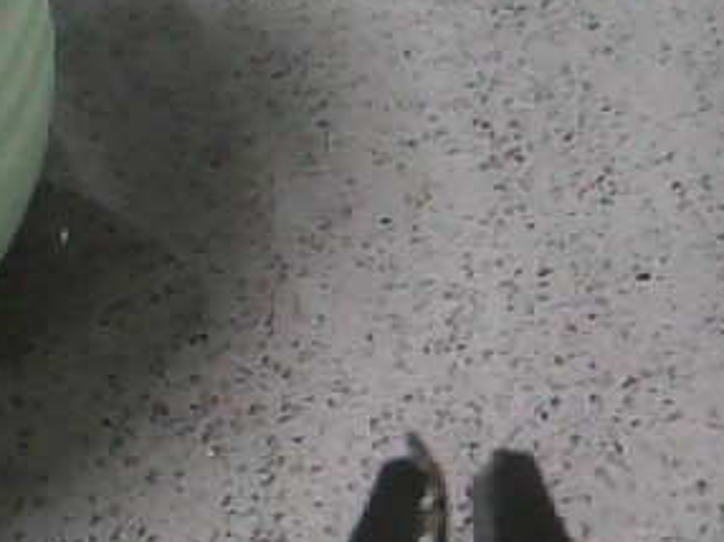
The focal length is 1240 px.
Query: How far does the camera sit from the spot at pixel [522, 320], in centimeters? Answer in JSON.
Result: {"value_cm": 25}
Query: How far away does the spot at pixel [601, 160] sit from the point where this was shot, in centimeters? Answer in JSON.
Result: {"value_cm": 28}
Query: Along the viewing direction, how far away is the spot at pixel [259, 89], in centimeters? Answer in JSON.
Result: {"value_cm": 32}
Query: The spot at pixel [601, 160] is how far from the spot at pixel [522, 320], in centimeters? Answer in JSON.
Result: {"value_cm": 5}
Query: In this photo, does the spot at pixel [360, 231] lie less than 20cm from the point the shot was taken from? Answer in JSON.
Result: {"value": false}
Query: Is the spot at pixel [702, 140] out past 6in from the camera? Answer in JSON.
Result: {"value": true}
